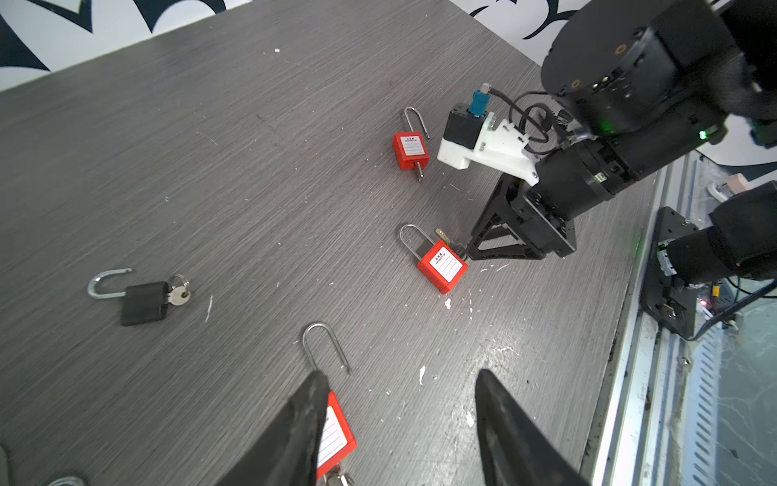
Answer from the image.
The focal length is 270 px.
<question>Does the black padlock at pixel x=147, y=299 lie left or right of the jaws?</question>
<answer>Left</answer>
<question>Compute the distance along the gripper's forward axis from the finger tips to the black padlock at pixel x=147, y=299.</question>
<answer>0.130 m</answer>
